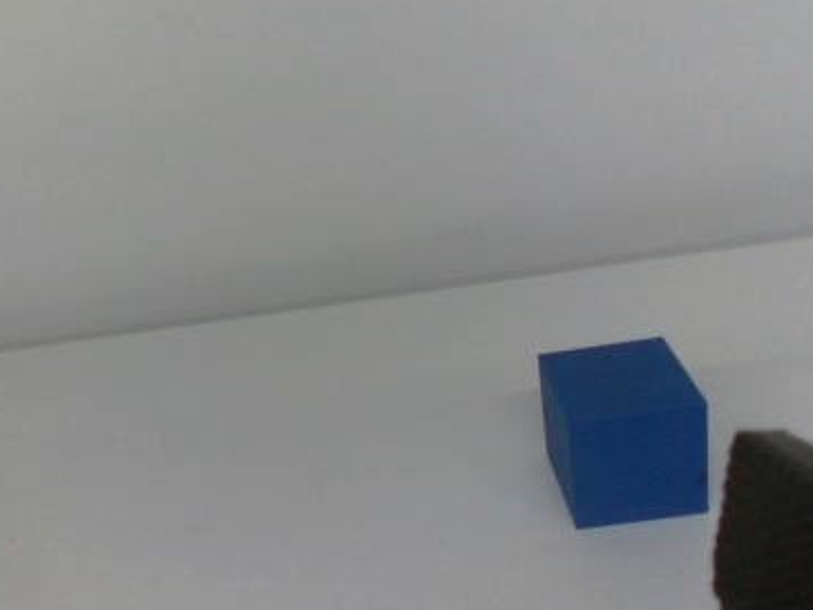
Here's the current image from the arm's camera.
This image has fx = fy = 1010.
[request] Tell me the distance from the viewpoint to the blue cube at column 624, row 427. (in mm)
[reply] roughly 370mm
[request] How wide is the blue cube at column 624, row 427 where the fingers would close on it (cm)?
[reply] roughly 5.9cm
